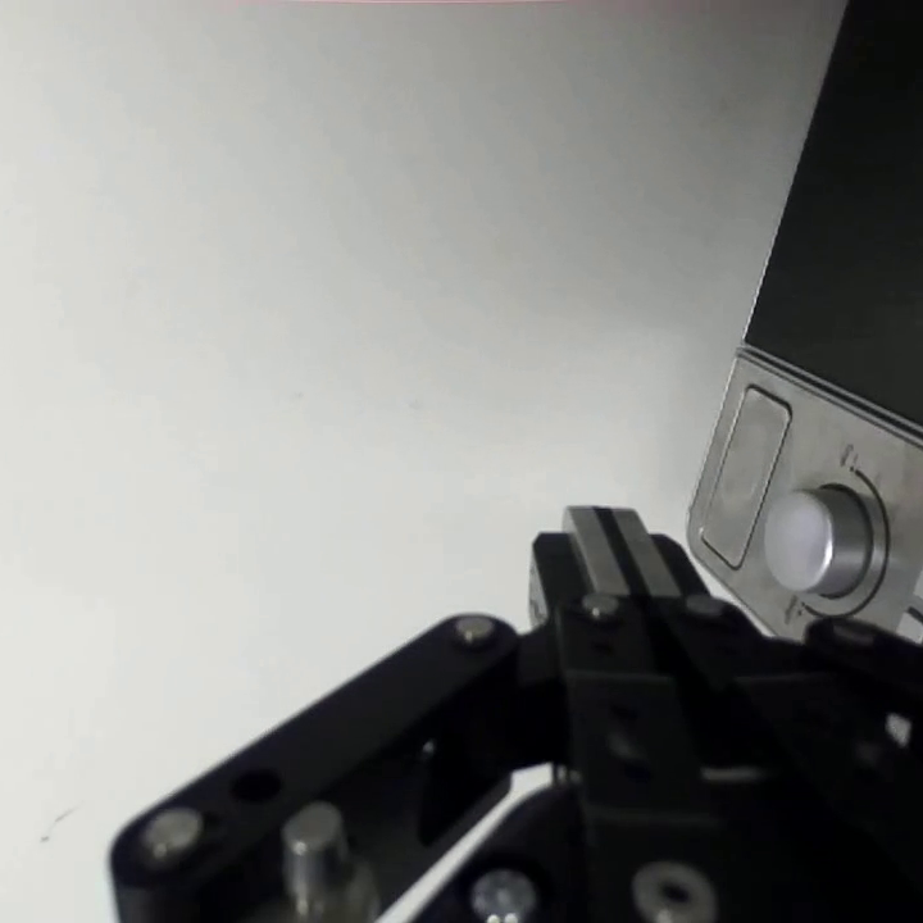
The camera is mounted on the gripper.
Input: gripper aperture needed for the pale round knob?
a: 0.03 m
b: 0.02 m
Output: a
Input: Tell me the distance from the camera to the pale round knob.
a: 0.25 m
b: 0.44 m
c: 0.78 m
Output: a
